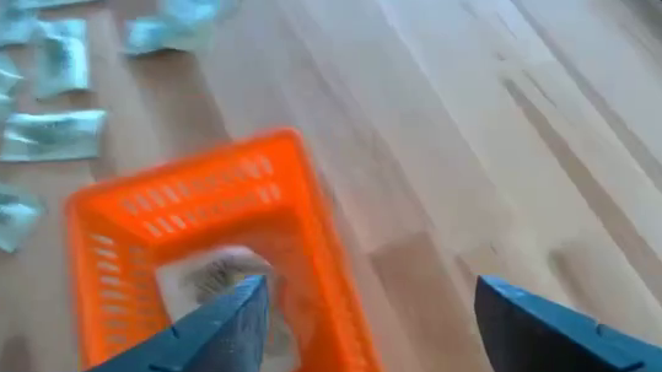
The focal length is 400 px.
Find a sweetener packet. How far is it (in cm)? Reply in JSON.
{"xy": [60, 43], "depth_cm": 28.0}
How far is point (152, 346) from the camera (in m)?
0.067
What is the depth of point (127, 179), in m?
0.186
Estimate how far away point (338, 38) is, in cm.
27.9
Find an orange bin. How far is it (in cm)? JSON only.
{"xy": [236, 195], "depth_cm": 21.8}
